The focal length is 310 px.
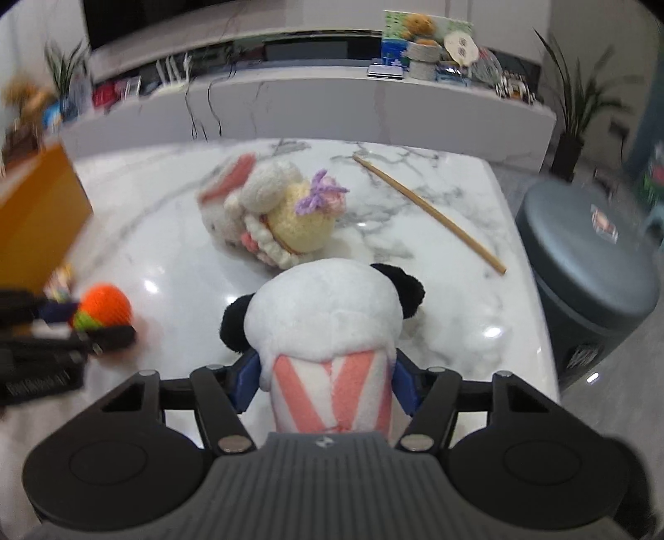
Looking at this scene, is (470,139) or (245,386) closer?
(245,386)

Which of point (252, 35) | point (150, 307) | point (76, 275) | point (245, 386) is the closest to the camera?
point (245, 386)

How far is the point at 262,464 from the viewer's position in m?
0.048

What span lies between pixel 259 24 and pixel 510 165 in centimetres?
132.2

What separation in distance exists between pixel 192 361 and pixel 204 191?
5.01 inches

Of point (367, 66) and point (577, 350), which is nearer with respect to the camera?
point (577, 350)

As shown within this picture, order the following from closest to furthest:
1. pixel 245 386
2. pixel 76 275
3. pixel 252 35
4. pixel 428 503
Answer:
1. pixel 428 503
2. pixel 245 386
3. pixel 76 275
4. pixel 252 35

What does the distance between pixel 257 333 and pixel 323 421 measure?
0.170ft

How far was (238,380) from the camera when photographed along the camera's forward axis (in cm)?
10.0

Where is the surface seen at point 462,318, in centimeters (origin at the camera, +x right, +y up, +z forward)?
(9.7, -2.8, 20.9)

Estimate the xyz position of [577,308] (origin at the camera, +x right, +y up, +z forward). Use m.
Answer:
(0.266, -0.030, 0.251)

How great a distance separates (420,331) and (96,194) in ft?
1.536

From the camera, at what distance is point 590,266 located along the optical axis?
245 mm

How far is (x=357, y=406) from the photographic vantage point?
9.8cm

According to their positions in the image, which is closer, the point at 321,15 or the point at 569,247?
the point at 569,247

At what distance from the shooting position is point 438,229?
0.271 metres

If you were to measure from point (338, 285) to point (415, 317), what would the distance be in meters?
0.103

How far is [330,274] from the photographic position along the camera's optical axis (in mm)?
134

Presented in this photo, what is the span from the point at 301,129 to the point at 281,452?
135.9cm

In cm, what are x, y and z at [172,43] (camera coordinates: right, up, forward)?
(-81.4, 123.9, 112.2)

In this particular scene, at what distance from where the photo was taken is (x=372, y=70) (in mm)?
1070

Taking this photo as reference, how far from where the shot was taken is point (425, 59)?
0.967m

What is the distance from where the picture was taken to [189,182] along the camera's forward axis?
1.131ft
